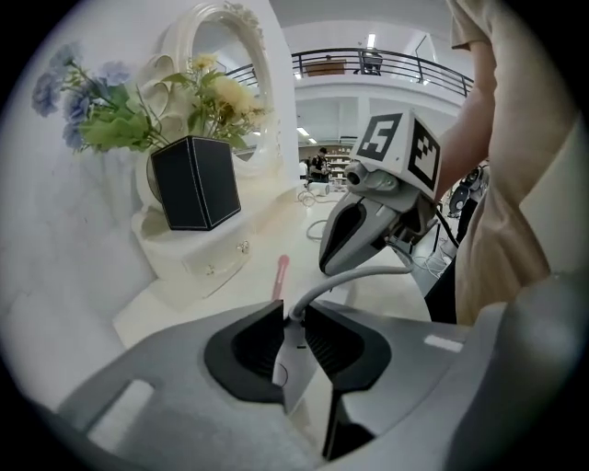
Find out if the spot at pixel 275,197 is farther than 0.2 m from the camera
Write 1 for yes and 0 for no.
1
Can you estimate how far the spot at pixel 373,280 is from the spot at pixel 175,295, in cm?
Around 33 cm, point to point.
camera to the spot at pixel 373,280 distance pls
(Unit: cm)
Roughly 20 cm from the viewpoint.
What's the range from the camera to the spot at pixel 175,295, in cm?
Around 18 cm.
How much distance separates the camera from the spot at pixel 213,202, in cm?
It's about 17 cm away.
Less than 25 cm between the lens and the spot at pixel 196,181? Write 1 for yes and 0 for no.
1
